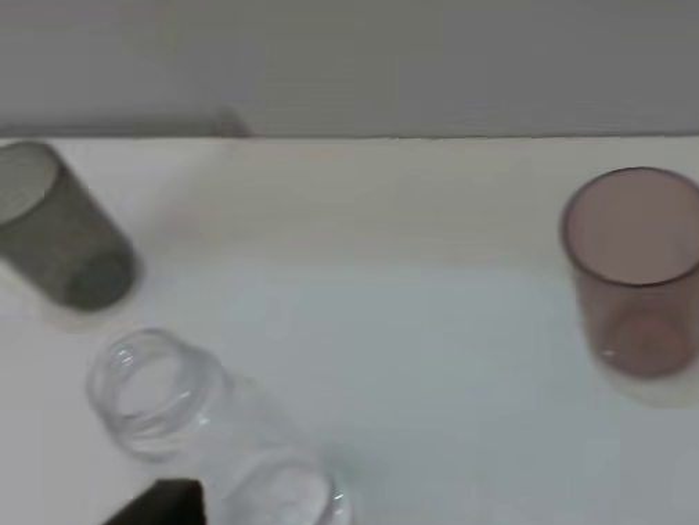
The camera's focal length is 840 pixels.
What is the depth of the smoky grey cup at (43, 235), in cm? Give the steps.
Actual span ~ 6.1 cm
Opposite edges: (10, 264), (91, 197)
Span in pixels = sqrt((91 - 10)**2 + (264 - 197)**2) = 105 px
Depth = focal length * actual span / span in pixels = 840 * 6.1 / 105 = 48.8 cm
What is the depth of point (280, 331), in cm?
51.4
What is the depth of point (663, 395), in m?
0.450
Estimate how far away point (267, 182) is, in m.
0.600
